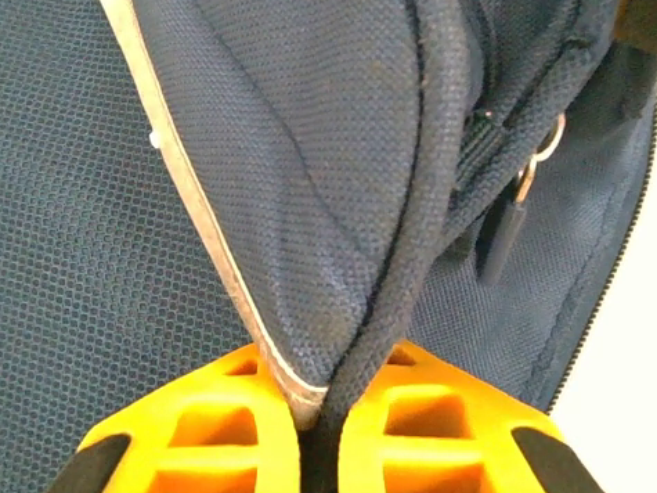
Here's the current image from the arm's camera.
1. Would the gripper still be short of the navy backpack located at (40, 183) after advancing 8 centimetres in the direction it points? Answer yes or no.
No.
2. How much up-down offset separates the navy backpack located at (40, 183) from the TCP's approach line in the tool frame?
Approximately 1.3 centimetres up.
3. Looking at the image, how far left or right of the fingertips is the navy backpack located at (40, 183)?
My estimate is 6.6 centimetres to the left.
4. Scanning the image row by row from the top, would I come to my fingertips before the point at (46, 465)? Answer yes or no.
Yes.
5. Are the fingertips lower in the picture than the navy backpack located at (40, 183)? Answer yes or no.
Yes.
